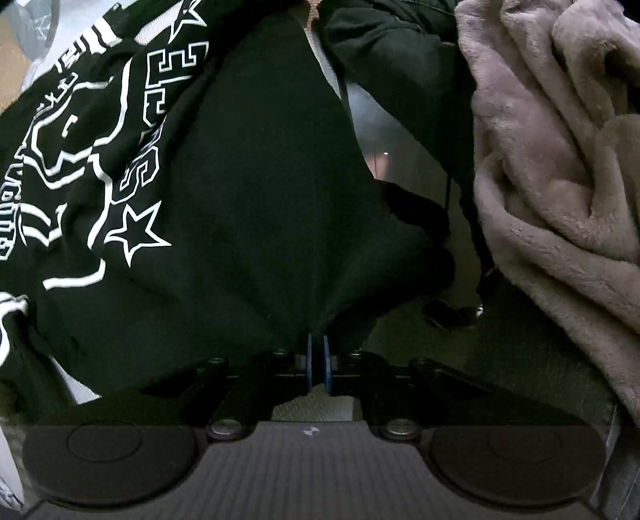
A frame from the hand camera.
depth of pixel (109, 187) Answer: 226 mm
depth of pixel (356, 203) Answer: 164 mm
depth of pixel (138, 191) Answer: 214 mm
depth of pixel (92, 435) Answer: 50 mm
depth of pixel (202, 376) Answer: 89 mm
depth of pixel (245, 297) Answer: 175 mm
